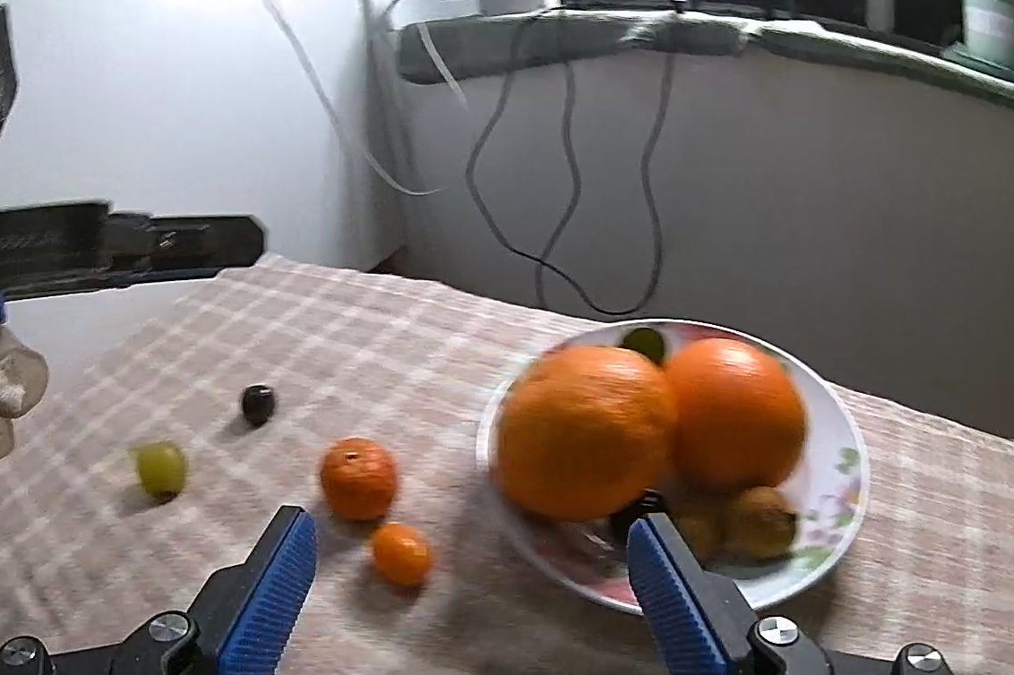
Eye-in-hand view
Operator: Is the dark fruit located at (257,403) the wrong answer to 'which is more to the left in this image, the dark fruit located at (257,403) or the tangerine located at (586,422)?'
Robot: No.
Operator: A robot ignoring depth compares the image sizes of the dark fruit located at (257,403) and the tangerine located at (586,422). Would it overestimate or underestimate the true size of the dark fruit located at (257,403) relative to the tangerine located at (586,422)?
Robot: Underestimate.
Operator: Which side of the small brown fruit located at (760,524), right or left in the camera view, faces away from the dark fruit located at (257,403)?
Robot: Right.
Operator: To place a cup beside the small brown fruit located at (760,524) on the side away from the tangerine located at (586,422), should it go left or right of the small brown fruit located at (760,524) in the image?
Robot: Right.
Operator: Moving straight from the camera at a steady speed, which of the dark fruit located at (257,403) or the tangerine located at (586,422) would be reached later?
Robot: The dark fruit.
